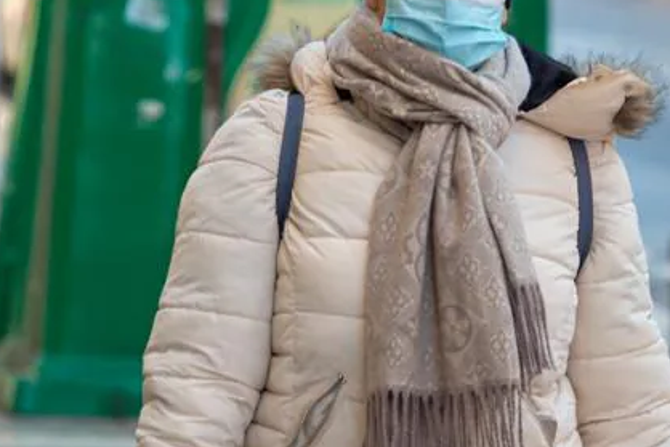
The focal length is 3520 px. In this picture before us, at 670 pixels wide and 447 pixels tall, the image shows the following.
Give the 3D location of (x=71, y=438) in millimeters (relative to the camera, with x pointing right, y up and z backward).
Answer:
(-868, -707, -11608)

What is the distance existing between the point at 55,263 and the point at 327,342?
7851 mm

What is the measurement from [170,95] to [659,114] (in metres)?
7.49

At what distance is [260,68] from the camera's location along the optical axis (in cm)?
448

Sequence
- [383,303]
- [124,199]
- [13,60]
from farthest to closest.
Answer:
[13,60] → [124,199] → [383,303]

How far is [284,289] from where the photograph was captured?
4.30 metres

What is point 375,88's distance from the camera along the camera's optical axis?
429cm

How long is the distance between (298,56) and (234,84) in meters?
7.04

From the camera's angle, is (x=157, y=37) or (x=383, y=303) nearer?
(x=383, y=303)

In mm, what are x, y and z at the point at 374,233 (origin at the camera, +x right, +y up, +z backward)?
(47, -12, -4254)

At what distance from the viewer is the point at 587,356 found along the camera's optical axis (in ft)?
14.5

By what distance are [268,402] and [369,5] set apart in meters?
0.52

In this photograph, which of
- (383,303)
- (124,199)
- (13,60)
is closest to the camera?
(383,303)

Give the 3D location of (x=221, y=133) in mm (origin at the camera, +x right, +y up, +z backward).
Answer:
(-140, 111, -4367)

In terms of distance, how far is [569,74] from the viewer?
4467 millimetres

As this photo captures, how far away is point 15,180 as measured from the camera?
42.0 feet

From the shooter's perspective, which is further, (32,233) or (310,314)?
(32,233)

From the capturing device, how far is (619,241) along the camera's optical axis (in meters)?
4.42

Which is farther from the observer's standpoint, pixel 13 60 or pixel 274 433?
pixel 13 60

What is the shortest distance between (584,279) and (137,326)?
7691 mm

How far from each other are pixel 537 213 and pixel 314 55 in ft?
1.14

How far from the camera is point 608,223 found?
4.41 meters

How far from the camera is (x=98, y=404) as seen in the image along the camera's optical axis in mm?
11960
